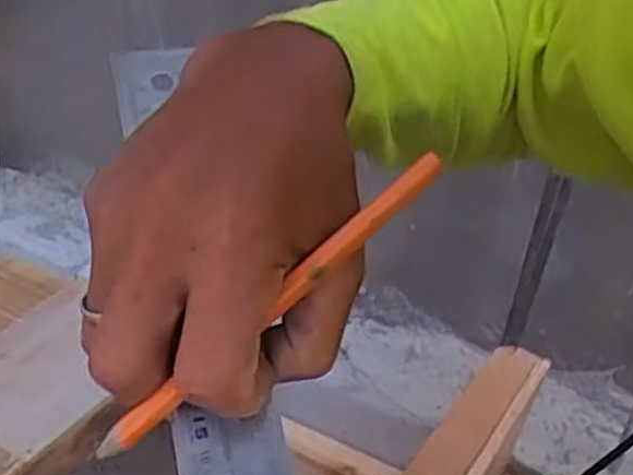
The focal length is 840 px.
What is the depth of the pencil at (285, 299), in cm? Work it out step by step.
Edge pixels: (100, 457), (439, 159)
Actual size parallel to the image plane ≈ 14.0 cm
Size in the image = sqrt((439 - 100)^2 + (457 - 159)^2) = 451 px
Depth = focal length * actual size / size in the image = 840 * 14.0 / 451 = 26.1 cm
